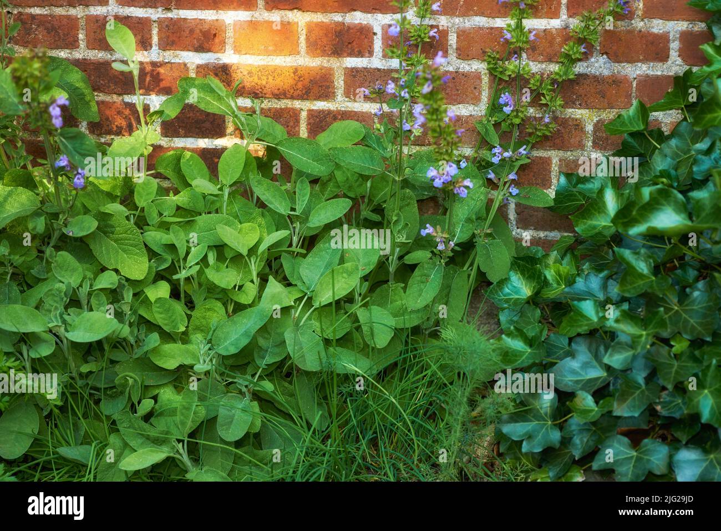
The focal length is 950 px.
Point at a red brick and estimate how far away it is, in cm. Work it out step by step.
Position in the image: (451, 89)
Edges: (345, 78), (480, 88)
Apparent size = sqrt((480 - 345)^2 + (88 - 78)^2) = 135 px
Actual size ≈ 22.3 cm
Depth = focal length * actual size / apparent size = 950 * 22.3 / 135 = 156.9 cm
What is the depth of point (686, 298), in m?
1.299
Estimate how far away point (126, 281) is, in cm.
146.2
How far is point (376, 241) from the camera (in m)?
1.490
